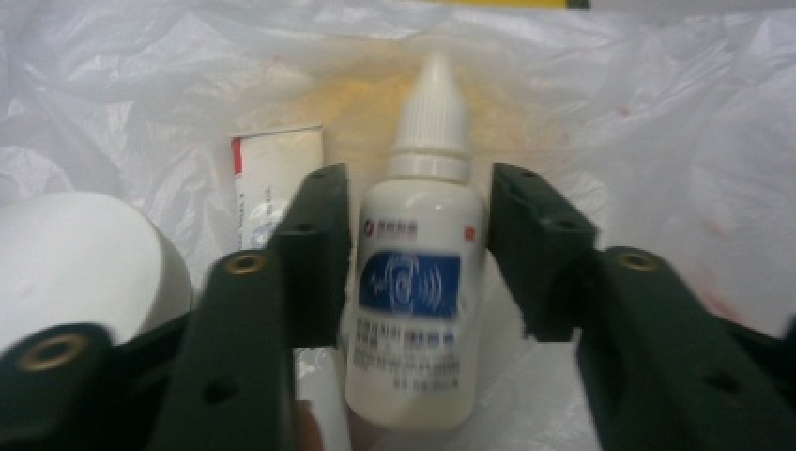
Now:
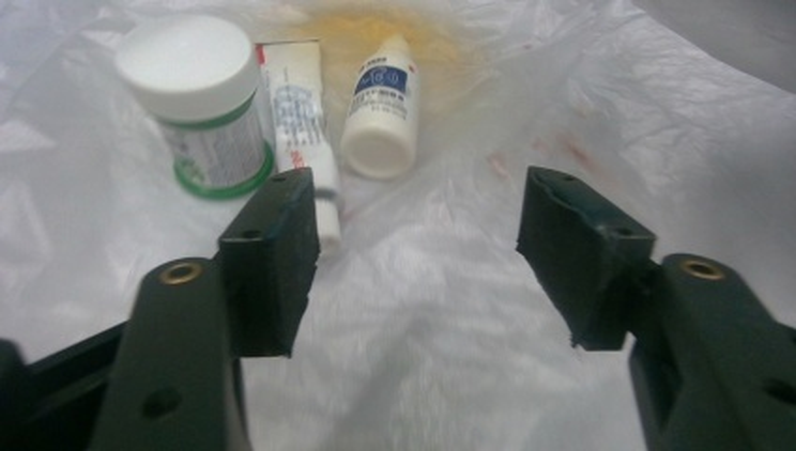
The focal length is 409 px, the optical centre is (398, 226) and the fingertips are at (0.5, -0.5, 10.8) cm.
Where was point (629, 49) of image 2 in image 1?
[785, 110]
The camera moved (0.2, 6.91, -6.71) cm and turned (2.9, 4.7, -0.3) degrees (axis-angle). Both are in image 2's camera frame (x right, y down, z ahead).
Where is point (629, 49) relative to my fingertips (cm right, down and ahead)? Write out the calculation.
Match in image 1: (785, 110)
Lens distortion: small
Without the rotation = (785, 110) rotated by (-2.9, -4.7, 0.3) degrees = (722, 141)
Disparity in x = 722 - 629 = 93 px
Pixels from centre = 722 - 398 = 324 px
Depth = (focal length × move right - pixels from centre × move ahead) / disparity = (409 × 0.2 - 324 × (-6.71)) / 93 = (81.8 - (-2174.04)) / 93 = 2255.84 / 93 = 24.3 cm
Right of the camera = (x - centre x) × depth / focal length = (629 - 398) × 24.3 / 409 = 13.7 cm
Down from the camera = (y - centre y) × depth / focal length = (49 - 226) × 24.3 / 409 = -10.5 cm
Offset = (right, down, depth) - fingertips = (13.7, -10.5, 24.3) - (0.5, -0.5, 10.8) = (13.2, -10.0, 13.5) cm
Would closing now pinch that exact spot? no
